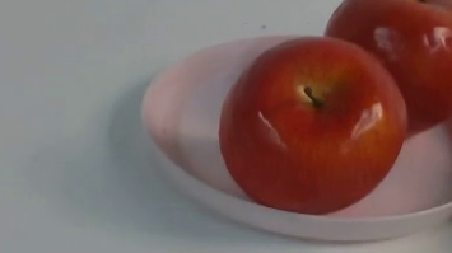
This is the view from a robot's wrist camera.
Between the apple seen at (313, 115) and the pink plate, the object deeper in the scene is the pink plate.
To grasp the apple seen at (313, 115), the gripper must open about 7.8 centimeters.
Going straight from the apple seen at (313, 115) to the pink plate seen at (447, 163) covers 10.8 centimeters.
